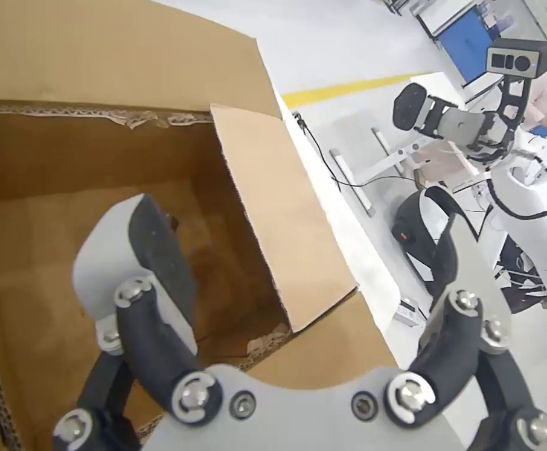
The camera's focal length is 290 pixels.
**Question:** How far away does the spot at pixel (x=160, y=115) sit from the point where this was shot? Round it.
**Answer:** Close to 27 cm.

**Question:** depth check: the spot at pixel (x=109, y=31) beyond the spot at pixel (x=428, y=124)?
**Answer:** no

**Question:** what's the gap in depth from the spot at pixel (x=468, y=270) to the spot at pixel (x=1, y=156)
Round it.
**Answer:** Around 14 cm deeper.

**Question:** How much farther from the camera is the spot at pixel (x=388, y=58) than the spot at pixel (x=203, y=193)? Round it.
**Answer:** The gap is 270 cm.

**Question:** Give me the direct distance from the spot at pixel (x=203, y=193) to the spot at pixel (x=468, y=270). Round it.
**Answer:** Somewhere around 39 cm.

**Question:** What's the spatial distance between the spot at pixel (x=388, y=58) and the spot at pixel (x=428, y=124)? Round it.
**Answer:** It's about 354 cm.

